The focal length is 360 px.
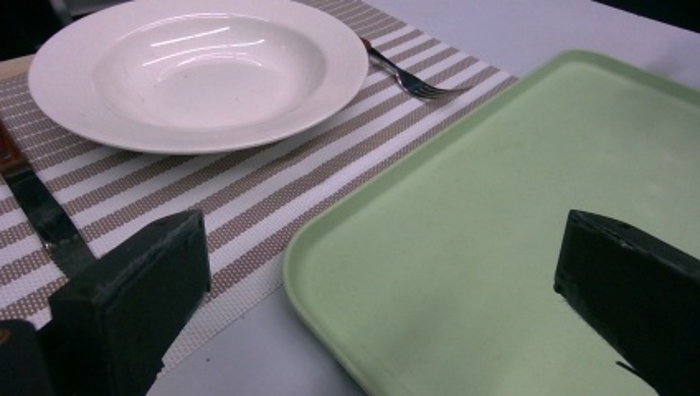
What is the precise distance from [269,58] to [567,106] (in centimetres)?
24.6

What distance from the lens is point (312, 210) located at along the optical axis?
200 mm

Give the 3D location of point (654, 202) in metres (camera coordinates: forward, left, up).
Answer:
(0.224, -0.194, -0.003)

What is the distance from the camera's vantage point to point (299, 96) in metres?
0.251

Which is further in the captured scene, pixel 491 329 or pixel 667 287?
pixel 491 329

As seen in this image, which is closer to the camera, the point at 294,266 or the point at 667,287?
the point at 667,287

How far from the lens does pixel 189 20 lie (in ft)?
0.931

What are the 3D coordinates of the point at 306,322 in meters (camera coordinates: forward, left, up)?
(0.145, 0.017, -0.051)

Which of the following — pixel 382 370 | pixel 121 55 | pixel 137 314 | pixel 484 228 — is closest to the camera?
pixel 137 314

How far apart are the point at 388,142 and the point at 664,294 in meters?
0.192

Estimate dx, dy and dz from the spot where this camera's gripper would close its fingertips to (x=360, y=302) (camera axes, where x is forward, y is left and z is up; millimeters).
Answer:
(51, 5, -42)

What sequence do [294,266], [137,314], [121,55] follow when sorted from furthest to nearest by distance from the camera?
[121,55], [294,266], [137,314]

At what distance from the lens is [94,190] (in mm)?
197

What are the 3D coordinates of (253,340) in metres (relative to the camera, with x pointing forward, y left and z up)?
(0.150, 0.040, -0.061)

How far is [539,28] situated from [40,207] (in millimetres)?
476

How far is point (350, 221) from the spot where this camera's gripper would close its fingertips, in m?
0.081

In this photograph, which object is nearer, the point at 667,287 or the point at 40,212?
the point at 667,287

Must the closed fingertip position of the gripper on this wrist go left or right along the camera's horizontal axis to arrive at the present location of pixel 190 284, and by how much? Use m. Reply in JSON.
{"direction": "left", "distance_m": 0.045}

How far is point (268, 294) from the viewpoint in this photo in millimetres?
165

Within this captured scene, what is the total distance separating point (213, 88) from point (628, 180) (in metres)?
0.293

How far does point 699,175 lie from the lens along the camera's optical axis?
246 millimetres

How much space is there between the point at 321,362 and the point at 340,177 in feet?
0.354

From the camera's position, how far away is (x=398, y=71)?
30.3 cm

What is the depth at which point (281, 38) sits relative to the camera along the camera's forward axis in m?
0.290

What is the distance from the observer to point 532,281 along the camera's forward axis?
177 millimetres

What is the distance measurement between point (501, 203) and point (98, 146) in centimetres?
24.9

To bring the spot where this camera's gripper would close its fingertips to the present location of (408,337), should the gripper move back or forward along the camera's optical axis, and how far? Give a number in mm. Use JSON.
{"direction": "forward", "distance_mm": 42}
